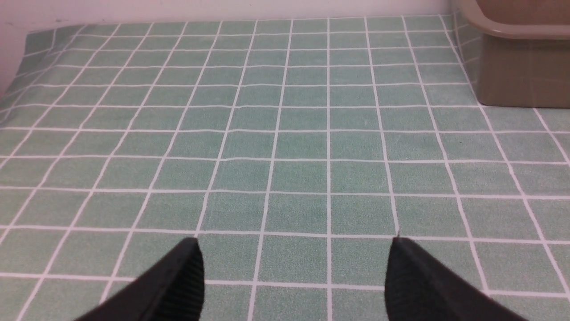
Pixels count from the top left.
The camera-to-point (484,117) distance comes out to 383mm.
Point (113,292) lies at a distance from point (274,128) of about 197mm.
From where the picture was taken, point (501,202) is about 310mm away.
